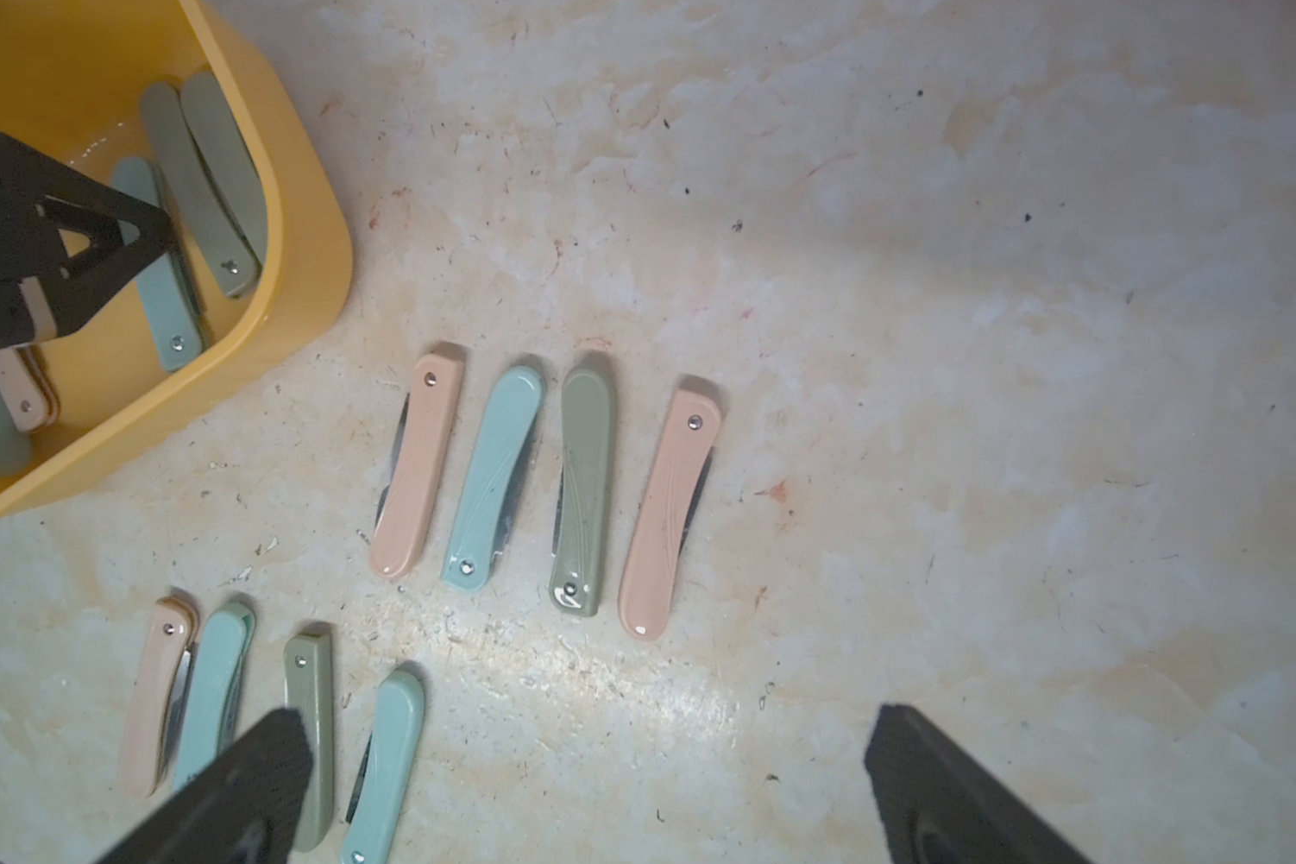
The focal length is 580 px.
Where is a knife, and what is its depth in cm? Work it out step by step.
Location: (499, 459)
Opposite edges: (465, 590), (524, 366)
Size in pixels = √((524 − 465)² + (590 − 366)²) = 232 px
Real size ≈ 9.7 cm
Depth = focal length × real size / size in pixels = 580 × 9.7 / 232 = 24.2 cm
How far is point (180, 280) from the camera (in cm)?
27.2
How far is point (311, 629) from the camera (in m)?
0.28
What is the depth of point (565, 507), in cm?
24.7
